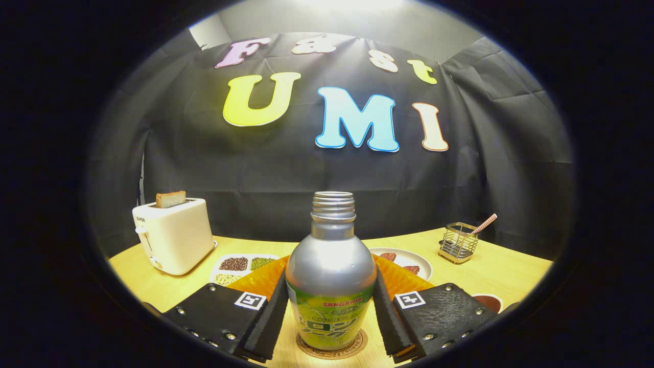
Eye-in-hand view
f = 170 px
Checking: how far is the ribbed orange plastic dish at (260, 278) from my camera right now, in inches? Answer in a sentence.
The ribbed orange plastic dish at (260, 278) has a depth from the camera of 3.8 in.

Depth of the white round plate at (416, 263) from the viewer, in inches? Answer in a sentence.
Seen from the camera, the white round plate at (416, 263) lies at a depth of 12.9 in.

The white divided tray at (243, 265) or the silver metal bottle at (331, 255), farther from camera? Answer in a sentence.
Comparing how far the white divided tray at (243, 265) and the silver metal bottle at (331, 255) are from the camera, the farther is the white divided tray.

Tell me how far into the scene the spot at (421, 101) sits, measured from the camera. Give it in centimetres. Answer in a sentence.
The spot at (421, 101) lies at roughly 63.5 cm from the camera.

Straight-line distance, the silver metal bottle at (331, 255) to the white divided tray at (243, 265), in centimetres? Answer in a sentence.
Going straight from the silver metal bottle at (331, 255) to the white divided tray at (243, 265) covers 25.2 cm.

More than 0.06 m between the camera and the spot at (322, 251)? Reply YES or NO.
YES

